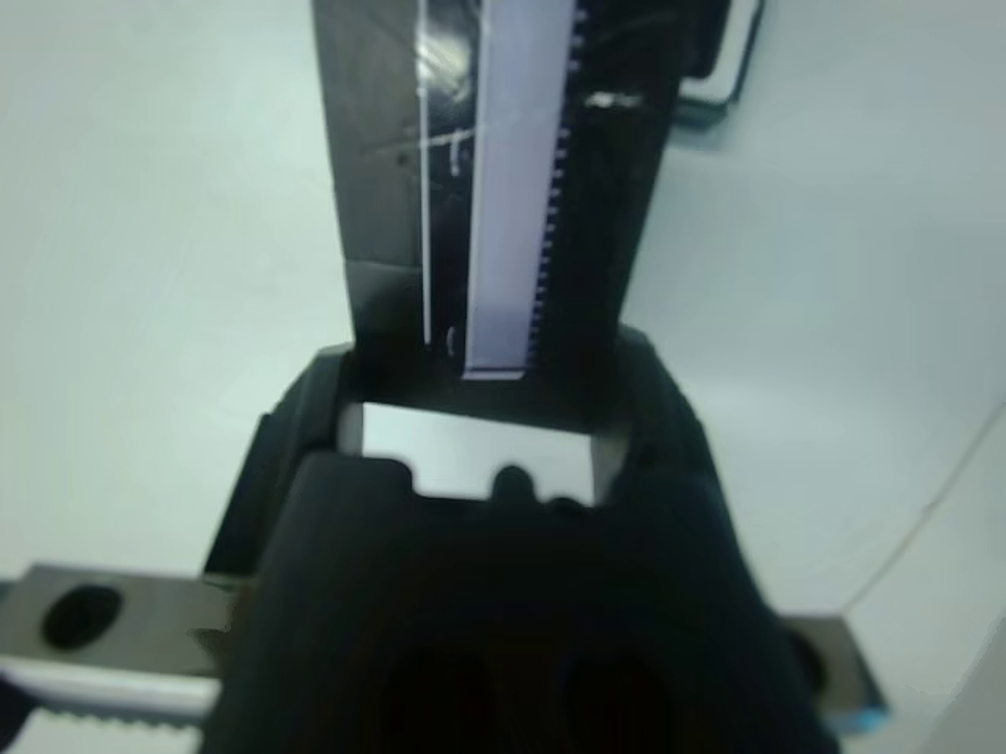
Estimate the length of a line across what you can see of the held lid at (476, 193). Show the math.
Physical size ~ 5.5 cm
Endpoints: (335, 193), (649, 193)
Size in the image = 649 - 335 = 314 px
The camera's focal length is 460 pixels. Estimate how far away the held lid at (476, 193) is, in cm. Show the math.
Depth = focal length * physical size / size in the image = 460 * 5.5 / 314 = 8.1 cm
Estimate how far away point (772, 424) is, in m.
0.190
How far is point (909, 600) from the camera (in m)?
0.207
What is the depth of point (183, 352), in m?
0.206
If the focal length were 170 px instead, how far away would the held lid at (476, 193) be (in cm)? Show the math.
Depth = focal length * physical size / size in the image = 170 * 5.5 / 314 = 3.0 cm
